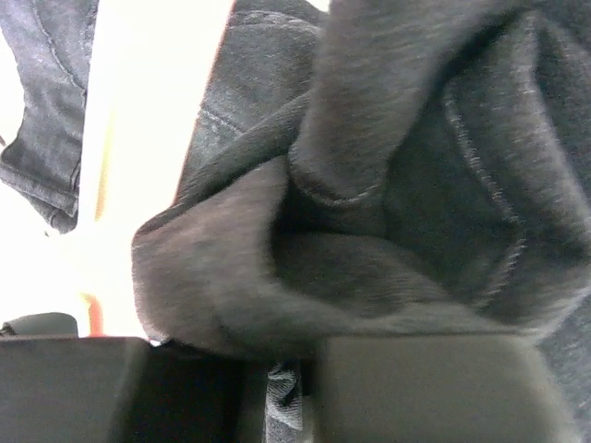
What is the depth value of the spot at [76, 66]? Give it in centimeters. About 16.2 centimeters from the camera.
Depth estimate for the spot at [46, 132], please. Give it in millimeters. Somewhere near 197 millimeters.
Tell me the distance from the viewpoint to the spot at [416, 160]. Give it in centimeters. I'd say 10.6 centimeters.
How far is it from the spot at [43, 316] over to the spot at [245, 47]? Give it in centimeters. It's about 34.6 centimeters.
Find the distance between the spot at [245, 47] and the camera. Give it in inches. Depth: 5.5 inches.
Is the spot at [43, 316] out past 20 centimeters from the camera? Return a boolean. true
